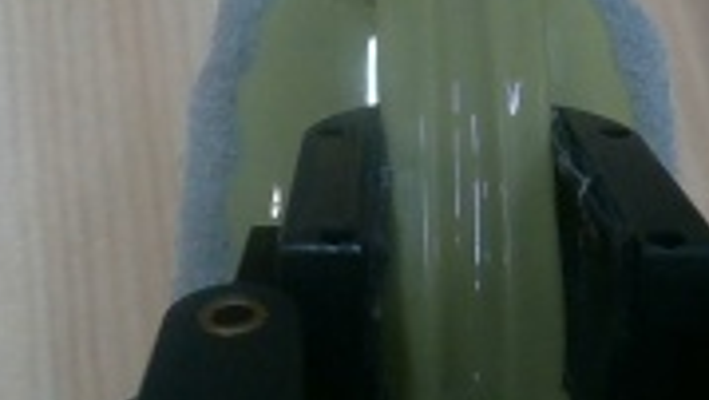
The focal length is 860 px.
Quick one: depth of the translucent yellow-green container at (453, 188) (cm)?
It's roughly 9.3cm from the lens.
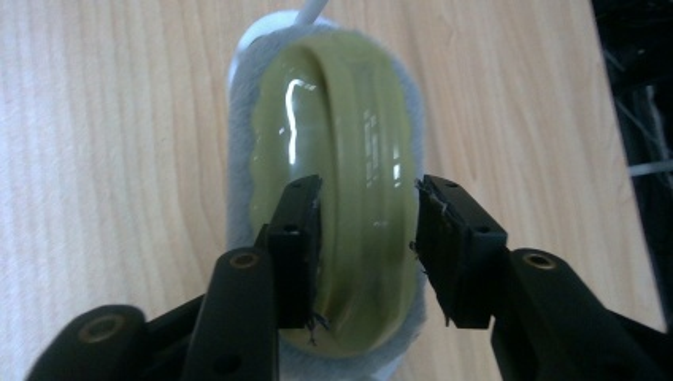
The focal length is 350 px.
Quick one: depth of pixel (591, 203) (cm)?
It's roughly 27.8cm from the lens.
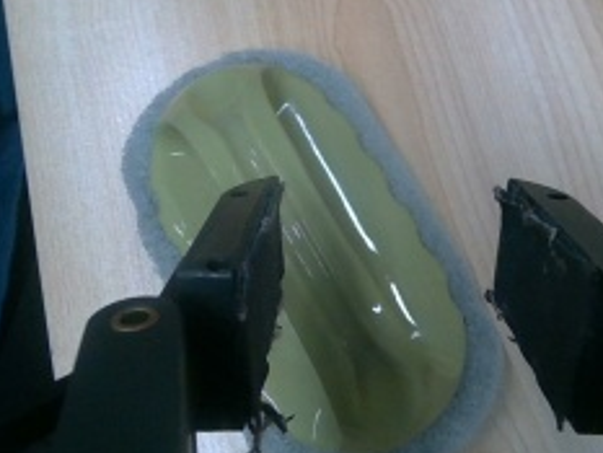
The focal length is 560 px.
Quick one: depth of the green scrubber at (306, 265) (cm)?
It's roughly 15.5cm from the lens.
